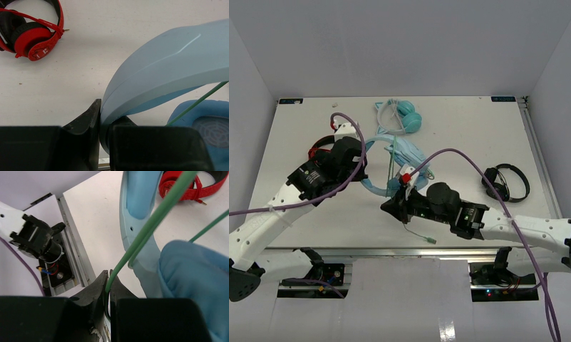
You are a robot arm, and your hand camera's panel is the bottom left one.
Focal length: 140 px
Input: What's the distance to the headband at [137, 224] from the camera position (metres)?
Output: 0.134 metres
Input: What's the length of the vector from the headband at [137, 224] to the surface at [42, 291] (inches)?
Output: 13.8 inches
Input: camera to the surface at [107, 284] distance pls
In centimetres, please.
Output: 10.2 centimetres
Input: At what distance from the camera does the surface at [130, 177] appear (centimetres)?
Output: 12.2 centimetres
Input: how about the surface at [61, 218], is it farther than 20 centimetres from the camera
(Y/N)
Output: Y
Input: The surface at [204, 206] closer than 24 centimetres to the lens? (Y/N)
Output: N
